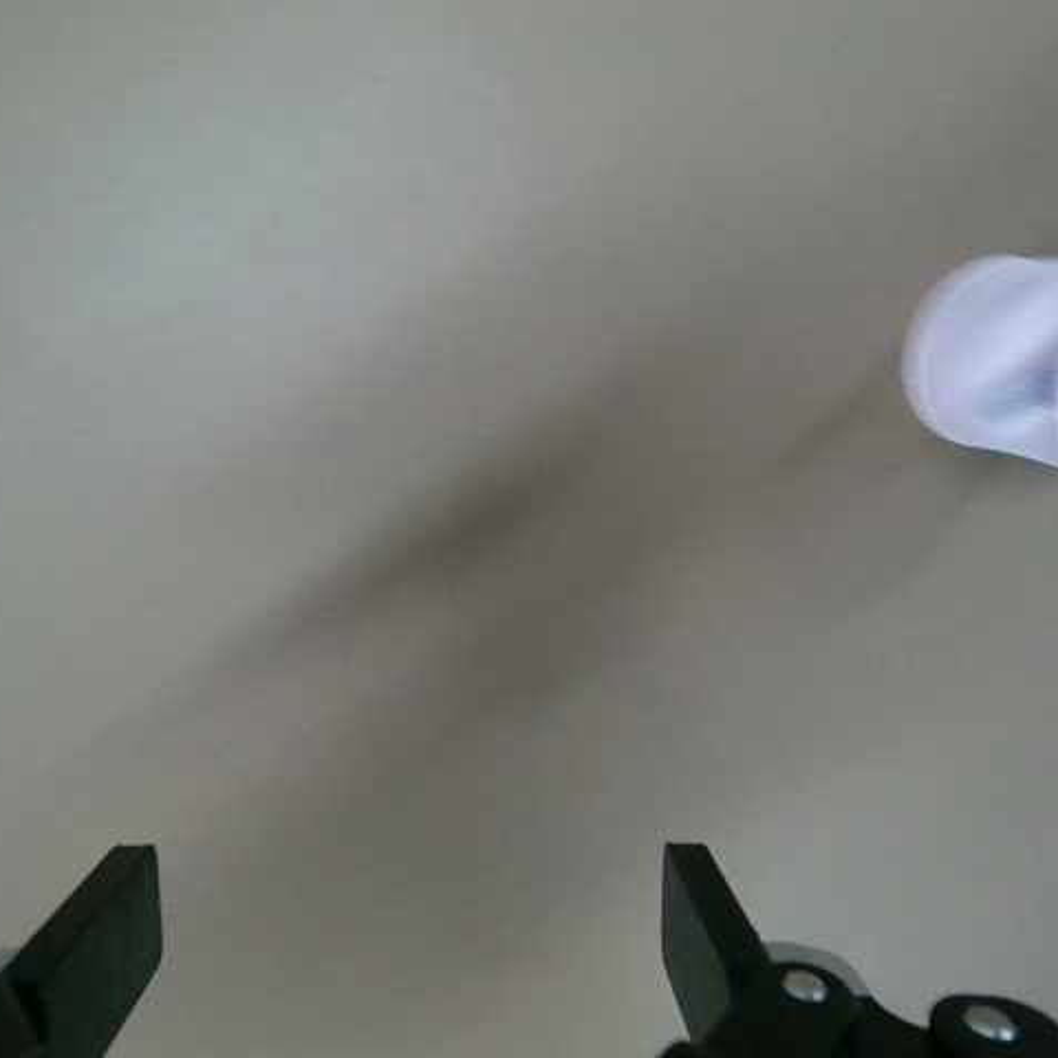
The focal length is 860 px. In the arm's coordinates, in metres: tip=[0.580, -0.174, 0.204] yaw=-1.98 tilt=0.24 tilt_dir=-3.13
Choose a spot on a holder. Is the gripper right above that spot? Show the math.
Holder: pixel (1023, 373)
Going straight down, the gripper lands at: (392, 536)
Gap right in the picture ≈ 0.238 m
Gap up in the picture ≈ 0.067 m
Picture right, in the arm's axes = (cos(yaw), sin(yaw)) = (cos(-1.98), sin(-1.98)) = (-0.398, -0.917)
Picture up, in the arm's axes = (-sin(yaw), cos(yaw)) = (0.917, -0.398)
Move = gap right * picture right + gap up * picture up = 0.238 * (-0.398, -0.917) + 0.067 * (0.917, -0.398) = (-0.033, -0.245) m
Goal = tip + move = (0.580, -0.174) + (-0.033, -0.245) = (0.547, -0.419) m
Distance to move = sqrt((-0.033)^2 + (-0.245)^2) = 0.247 m
Lined up (within 0.02 m)? 0.247 >= 0.02, so no
